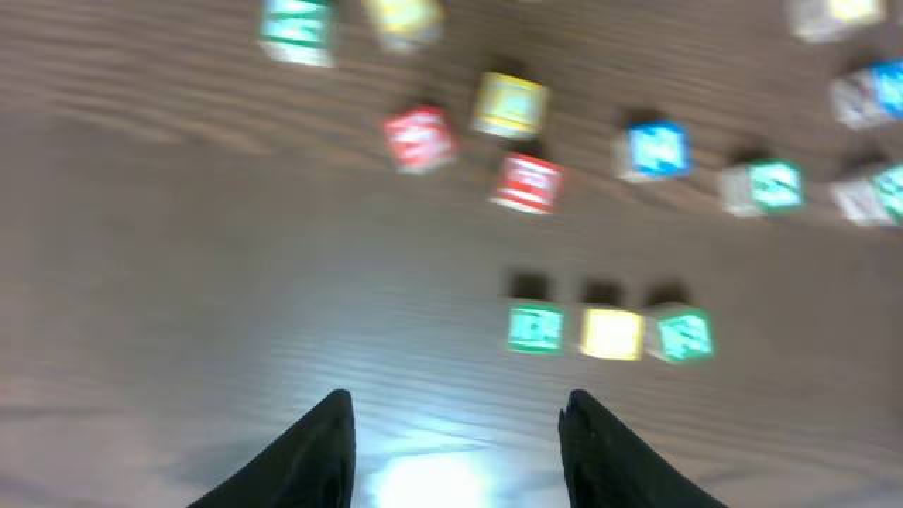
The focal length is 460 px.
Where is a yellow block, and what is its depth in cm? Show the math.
Pixel: (613, 326)
Endpoints: (584, 332), (641, 336)
Span in the image = sqrt((641 - 584)**2 + (336 - 332)**2) = 57 px
Actual span ~ 3.8 cm
Depth = focal length * actual span / span in the image = 460 * 3.8 / 57 = 30.7 cm
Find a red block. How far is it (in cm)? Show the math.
Pixel: (528, 191)
Endpoints: (521, 209), (536, 158)
Span in the image = sqrt((536 - 521)**2 + (209 - 158)**2) = 53 px
Actual span ~ 3.2 cm
Depth = focal length * actual span / span in the image = 460 * 3.2 / 53 = 27.8 cm
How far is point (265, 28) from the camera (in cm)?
29.9
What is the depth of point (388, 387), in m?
0.31
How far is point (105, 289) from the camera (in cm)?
29.8
